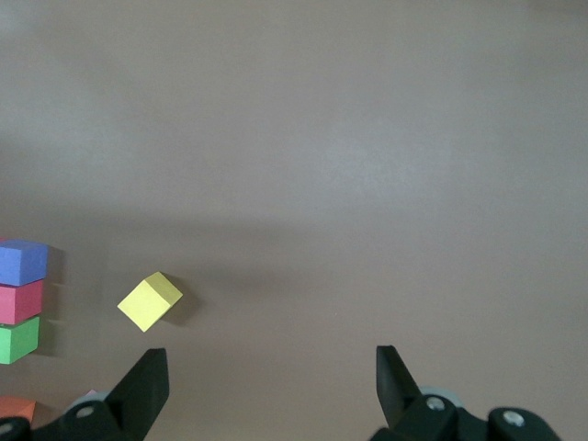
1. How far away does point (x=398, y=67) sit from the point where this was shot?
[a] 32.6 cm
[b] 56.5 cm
b
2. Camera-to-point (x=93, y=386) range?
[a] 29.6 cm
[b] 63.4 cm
b
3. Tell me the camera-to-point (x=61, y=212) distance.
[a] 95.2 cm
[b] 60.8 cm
b
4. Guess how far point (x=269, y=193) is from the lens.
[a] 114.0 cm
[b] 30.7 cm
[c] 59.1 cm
c
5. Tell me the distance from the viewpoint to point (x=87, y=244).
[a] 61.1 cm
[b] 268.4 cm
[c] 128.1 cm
a
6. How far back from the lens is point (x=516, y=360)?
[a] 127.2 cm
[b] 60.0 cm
b
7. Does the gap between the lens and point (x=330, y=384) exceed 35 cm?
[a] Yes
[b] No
a
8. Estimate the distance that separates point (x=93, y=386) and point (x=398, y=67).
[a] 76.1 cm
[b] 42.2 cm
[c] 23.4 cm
a
